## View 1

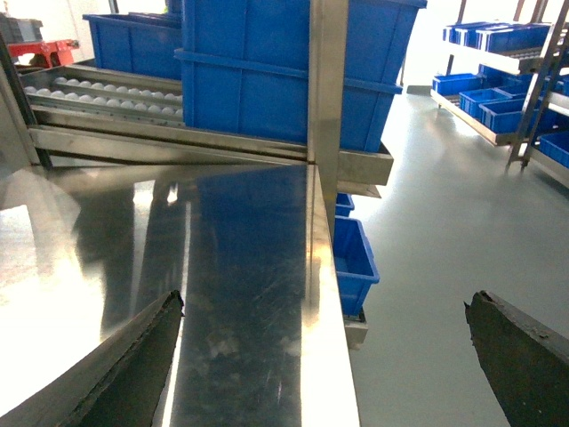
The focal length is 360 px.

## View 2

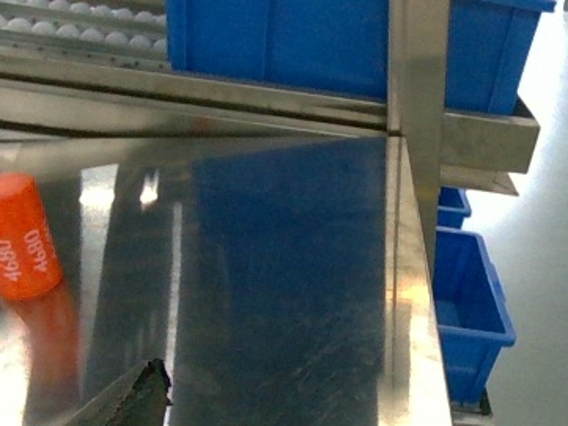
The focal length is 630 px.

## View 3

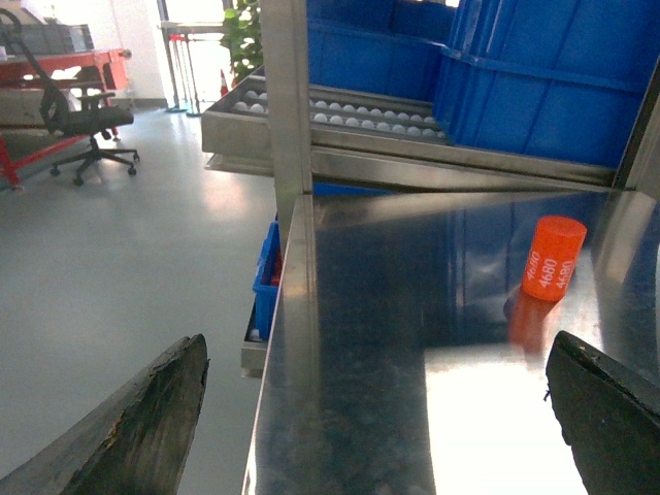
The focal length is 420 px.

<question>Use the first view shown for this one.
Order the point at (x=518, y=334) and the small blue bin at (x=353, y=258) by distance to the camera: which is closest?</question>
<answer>the point at (x=518, y=334)</answer>
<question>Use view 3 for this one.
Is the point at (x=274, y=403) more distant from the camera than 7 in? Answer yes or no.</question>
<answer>yes</answer>
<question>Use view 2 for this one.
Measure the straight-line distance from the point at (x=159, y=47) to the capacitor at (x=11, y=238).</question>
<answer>roughly 23.5 in</answer>
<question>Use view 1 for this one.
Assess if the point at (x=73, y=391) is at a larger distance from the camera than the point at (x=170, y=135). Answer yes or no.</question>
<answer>no</answer>
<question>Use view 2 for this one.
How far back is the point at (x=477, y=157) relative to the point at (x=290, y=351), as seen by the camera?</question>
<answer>roughly 14.9 in</answer>
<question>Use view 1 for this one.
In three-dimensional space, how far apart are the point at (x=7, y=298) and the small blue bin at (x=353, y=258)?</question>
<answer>roughly 42.7 in</answer>
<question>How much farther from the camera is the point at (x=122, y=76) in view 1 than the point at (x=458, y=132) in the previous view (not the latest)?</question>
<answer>13.9 in</answer>
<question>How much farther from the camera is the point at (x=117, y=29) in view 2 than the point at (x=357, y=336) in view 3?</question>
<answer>27.0 in</answer>
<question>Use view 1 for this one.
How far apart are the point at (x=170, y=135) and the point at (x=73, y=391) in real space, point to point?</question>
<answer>roughly 30.1 in</answer>
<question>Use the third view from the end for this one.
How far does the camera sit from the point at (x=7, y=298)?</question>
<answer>roughly 15.4 in</answer>
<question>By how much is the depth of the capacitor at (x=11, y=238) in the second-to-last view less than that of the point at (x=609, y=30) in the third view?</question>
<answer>9.0 in</answer>
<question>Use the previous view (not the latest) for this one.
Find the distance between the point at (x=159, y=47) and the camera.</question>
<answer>roughly 39.2 in</answer>
